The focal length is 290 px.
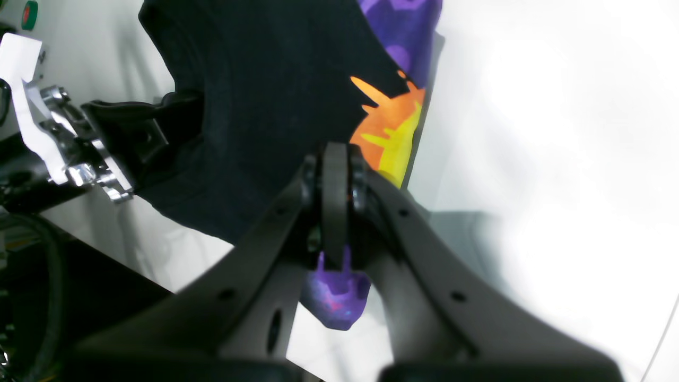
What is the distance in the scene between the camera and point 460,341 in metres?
0.048

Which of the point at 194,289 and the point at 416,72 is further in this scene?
the point at 416,72

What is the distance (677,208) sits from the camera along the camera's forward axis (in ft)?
0.528

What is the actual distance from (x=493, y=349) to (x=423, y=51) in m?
0.180

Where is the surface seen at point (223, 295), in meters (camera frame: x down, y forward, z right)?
(0.021, 0.058, -0.023)

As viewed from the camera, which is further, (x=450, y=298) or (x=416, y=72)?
(x=416, y=72)

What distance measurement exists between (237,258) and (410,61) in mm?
167

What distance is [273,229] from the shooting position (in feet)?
0.254

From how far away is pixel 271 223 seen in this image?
0.081 meters

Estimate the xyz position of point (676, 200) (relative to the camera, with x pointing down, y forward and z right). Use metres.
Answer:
(0.005, 0.160, 0.190)

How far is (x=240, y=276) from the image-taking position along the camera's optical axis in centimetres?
6.2

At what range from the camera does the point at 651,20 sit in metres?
0.156

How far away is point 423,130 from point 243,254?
18.4 cm

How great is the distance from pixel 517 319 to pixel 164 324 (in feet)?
0.204

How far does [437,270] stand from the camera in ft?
0.209

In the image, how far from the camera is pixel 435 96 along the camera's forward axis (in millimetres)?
212
